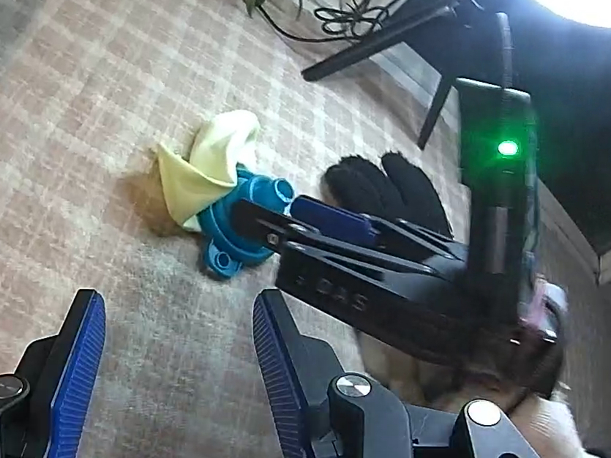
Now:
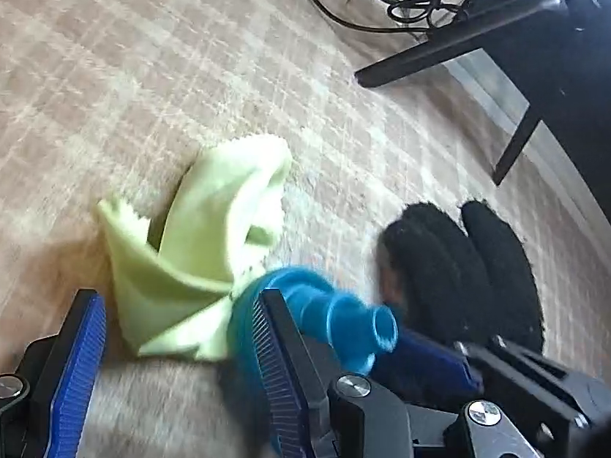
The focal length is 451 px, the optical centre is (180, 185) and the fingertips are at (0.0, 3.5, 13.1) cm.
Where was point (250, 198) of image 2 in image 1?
[236, 147]
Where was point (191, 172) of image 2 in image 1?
[200, 133]
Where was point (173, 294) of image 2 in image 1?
[203, 188]
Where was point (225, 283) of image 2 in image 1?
[230, 183]
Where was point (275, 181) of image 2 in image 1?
[250, 138]
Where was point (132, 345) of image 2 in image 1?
[178, 223]
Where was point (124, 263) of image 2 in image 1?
[173, 172]
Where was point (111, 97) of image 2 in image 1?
[148, 92]
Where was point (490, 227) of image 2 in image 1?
[403, 168]
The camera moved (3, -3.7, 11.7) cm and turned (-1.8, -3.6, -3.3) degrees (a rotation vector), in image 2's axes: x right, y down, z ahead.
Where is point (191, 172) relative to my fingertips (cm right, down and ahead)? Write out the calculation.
Same point in image 1: (200, 133)
Lens distortion: small
With the camera's turn undone = (200, 133) rotated by (1.8, 3.6, 3.3) degrees = (232, 120)
Parallax in y = 120 - 172 = -52 px
Pixels from centre = 120 - 185 = -65 px
Depth = (focal length × move down - pixels from centre × move ahead) / parallax = (451 × (-3.7) - (-65) × 11.7) / (-52) = (-1668.7 - (-760.5)) / (-52) = -908.2 / (-52) = 17.5 cm
Right of the camera = (x - centre x) × depth / focal length = (191 - 180) × 17.5 / 451 = 0.4 cm
Down from the camera = (y - centre y) × depth / focal length = (172 - 185) × 17.5 / 451 = -0.5 cm
From the fingertips = (right, down, depth) - fingertips = (0.4, -0.5, 17.5) - (0.0, 3.5, 13.1) = (0.4, -4.0, 4.4) cm
Would closing now pinch that exact spot? no
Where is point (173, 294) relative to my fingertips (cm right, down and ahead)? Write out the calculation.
Same point in image 1: (203, 188)
Lens distortion: small
With the camera's turn undone = (203, 188) rotated by (1.8, 3.6, 3.3) degrees = (232, 176)
Parallax in y = 176 - 294 = -118 px
Pixels from centre = 176 - 185 = -9 px
Depth = (focal length × move down - pixels from centre × move ahead) / parallax = (451 × (-3.7) - (-9) × 11.7) / (-118) = (-1668.7 - (-105.3)) / (-118) = -1563.4 / (-118) = 13.2 cm
Right of the camera = (x - centre x) × depth / focal length = (173 - 180) × 13.2 / 451 = -0.2 cm
Down from the camera = (y - centre y) × depth / focal length = (294 - 185) × 13.2 / 451 = 3.2 cm
From the fingertips = (right, down, depth) - fingertips = (-0.2, 3.2, 13.2) - (0.0, 3.5, 13.1) = (-0.2, -0.3, 0.1) cm
Would closing now pinch that exact spot? yes
